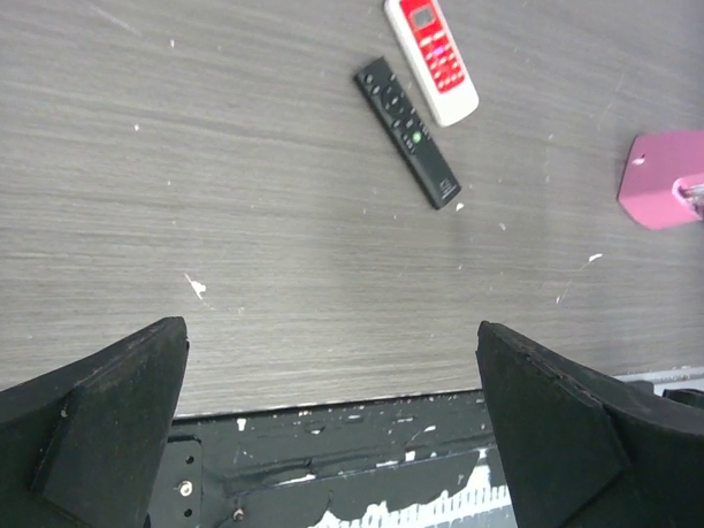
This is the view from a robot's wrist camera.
What's the depth of the surface at x=220, y=17 in this frame?
[1] 39.6cm
[2] 158.3cm
[3] 79.1cm
[4] 316.5cm
-> [1]
Figure out whether the surface at x=511, y=97 or the surface at x=90, y=416 is nearer the camera.
[1] the surface at x=511, y=97
[2] the surface at x=90, y=416
-> [2]
Does the surface at x=452, y=421 appear closer to the camera than the surface at x=523, y=402 in this picture?
[1] No
[2] Yes
-> [1]
Depth to the surface at x=647, y=336, please.
[1] 37.3cm
[2] 10.8cm
[3] 20.1cm
[4] 69.2cm
-> [4]
Can you estimate how far the surface at x=452, y=421 is from the surface at x=523, y=402?
[1] 42.5cm
[2] 61.6cm
[3] 29.3cm
[4] 20.2cm
-> [1]
